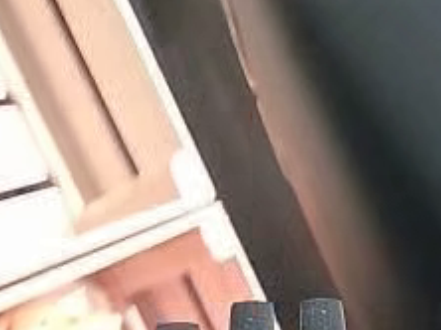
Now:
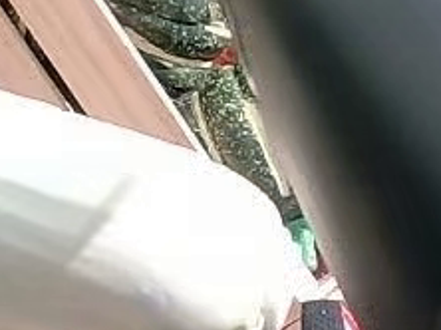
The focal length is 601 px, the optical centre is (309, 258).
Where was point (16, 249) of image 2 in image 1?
out of view
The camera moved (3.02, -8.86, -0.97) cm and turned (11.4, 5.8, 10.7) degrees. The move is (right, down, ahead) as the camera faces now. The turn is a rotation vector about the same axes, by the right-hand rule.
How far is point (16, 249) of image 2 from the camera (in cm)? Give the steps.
In image 1: out of view, so can't triangulate
Depth ≈ 13.2 cm
